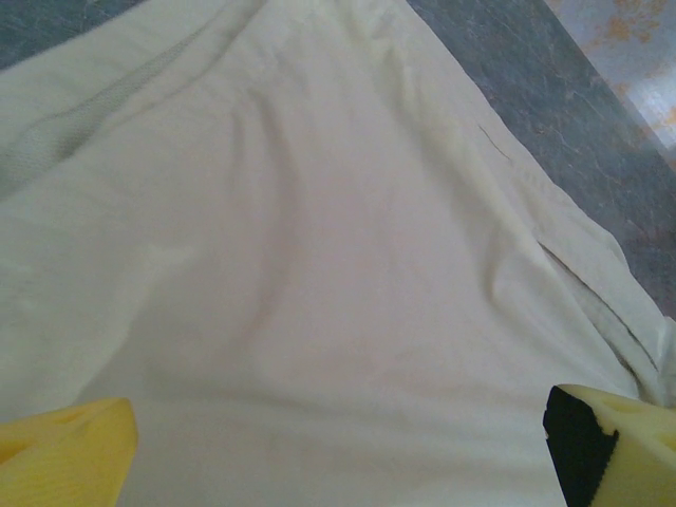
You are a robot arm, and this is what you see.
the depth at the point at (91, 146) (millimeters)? 158 millimeters
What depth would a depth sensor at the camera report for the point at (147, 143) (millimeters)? 170 millimeters
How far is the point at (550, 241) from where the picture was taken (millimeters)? 301 millimeters
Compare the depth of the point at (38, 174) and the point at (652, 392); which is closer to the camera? The point at (38, 174)
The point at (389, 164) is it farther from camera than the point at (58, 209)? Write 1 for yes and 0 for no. 1
